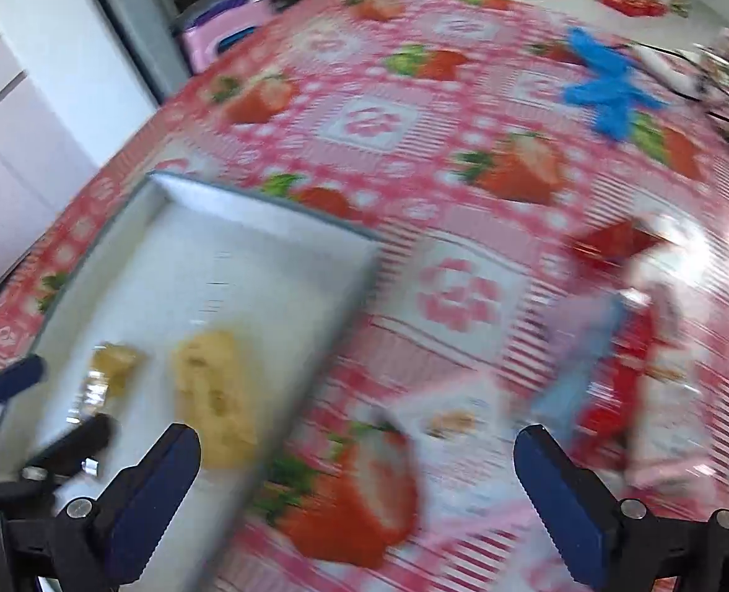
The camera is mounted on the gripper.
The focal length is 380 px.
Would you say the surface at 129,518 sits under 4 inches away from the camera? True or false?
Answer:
true
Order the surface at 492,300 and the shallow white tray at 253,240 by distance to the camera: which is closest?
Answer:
surface at 492,300
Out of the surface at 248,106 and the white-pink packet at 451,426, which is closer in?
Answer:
white-pink packet at 451,426
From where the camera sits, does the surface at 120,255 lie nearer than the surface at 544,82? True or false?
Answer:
true
